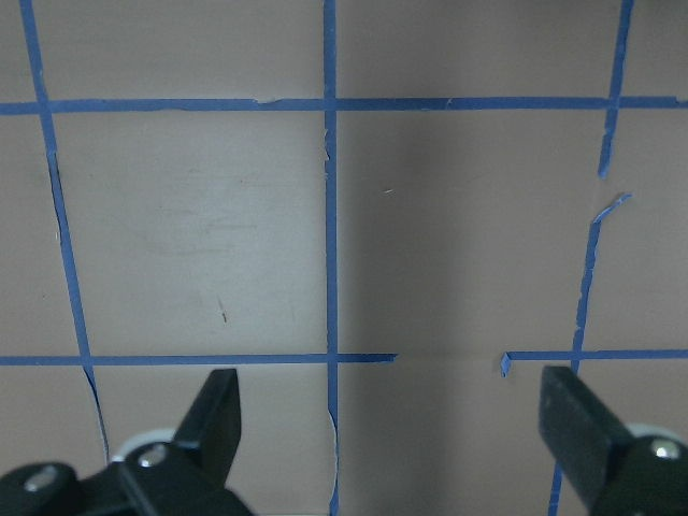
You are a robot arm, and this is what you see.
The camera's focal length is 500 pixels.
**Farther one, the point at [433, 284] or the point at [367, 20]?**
the point at [433, 284]

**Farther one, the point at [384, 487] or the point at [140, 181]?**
the point at [384, 487]

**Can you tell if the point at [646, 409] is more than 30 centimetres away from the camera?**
yes

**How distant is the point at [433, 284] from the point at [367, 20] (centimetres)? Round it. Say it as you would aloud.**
twenty-three centimetres

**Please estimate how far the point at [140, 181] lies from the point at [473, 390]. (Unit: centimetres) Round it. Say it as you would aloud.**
thirty-seven centimetres

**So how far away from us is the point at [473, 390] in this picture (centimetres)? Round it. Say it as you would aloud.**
fifty centimetres

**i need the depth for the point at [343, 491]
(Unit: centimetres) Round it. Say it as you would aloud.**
fifty-four centimetres

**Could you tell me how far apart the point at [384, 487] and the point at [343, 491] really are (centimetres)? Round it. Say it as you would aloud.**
four centimetres

